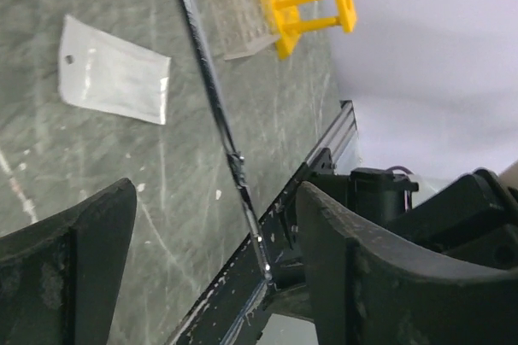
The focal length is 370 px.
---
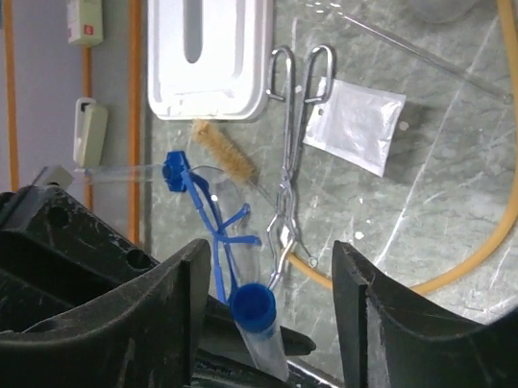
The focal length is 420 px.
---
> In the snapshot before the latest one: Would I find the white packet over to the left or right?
left
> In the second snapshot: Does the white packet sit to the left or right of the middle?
right
